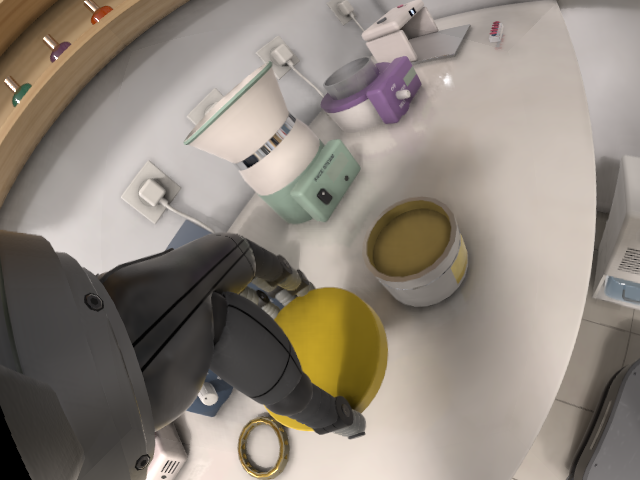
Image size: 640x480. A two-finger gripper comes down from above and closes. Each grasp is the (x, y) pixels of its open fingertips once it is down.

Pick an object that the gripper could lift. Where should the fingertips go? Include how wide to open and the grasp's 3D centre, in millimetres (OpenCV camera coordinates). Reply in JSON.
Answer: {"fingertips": [[379, 287], [464, 233]], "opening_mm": 90, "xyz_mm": [90, 18, 231]}

